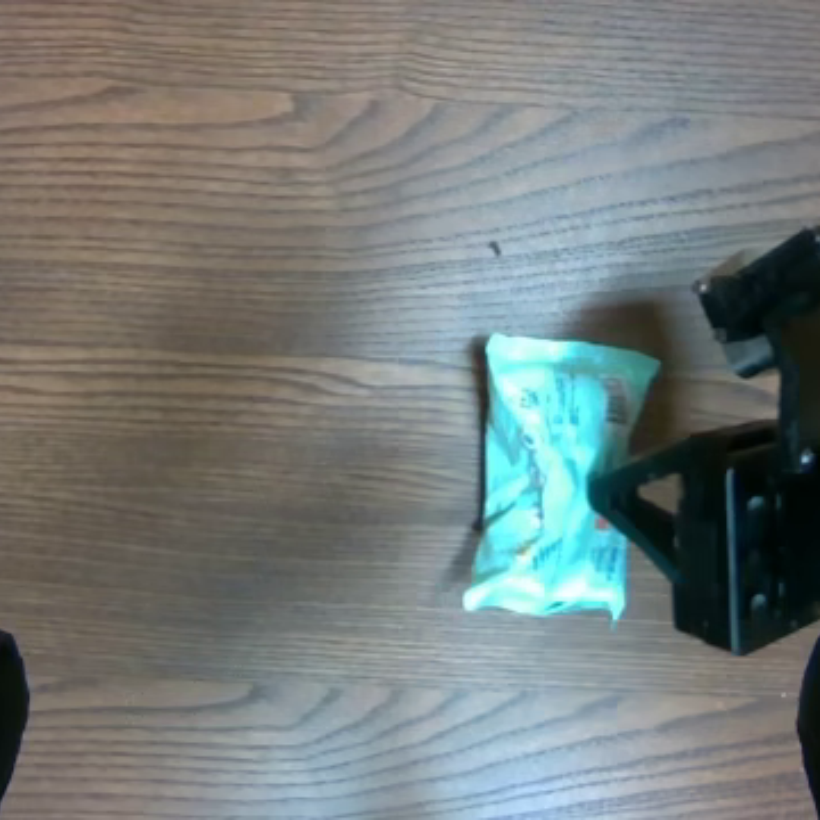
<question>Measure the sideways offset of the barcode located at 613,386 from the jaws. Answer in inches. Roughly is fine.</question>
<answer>right by 4 inches</answer>
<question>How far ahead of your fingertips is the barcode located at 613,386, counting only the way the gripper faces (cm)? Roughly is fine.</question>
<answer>24 centimeters</answer>
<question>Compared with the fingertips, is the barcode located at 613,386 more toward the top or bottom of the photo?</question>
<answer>top</answer>
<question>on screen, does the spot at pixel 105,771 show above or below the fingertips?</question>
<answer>below</answer>
